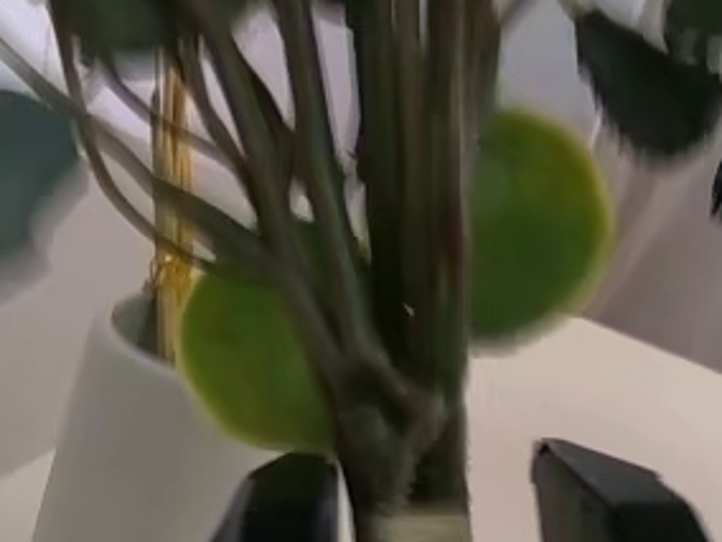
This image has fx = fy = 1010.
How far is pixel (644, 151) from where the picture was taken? 16.0 centimeters
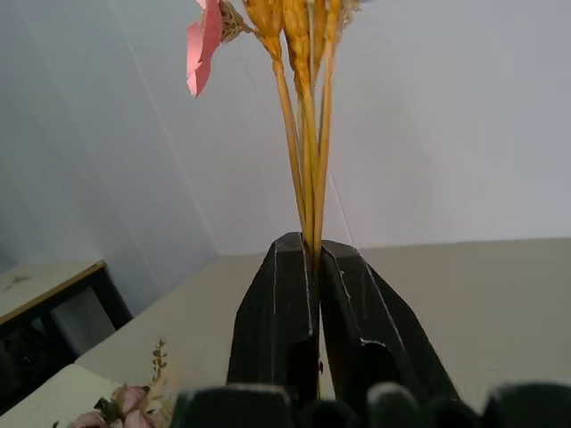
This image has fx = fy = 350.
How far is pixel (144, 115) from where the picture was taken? 83.8 centimeters
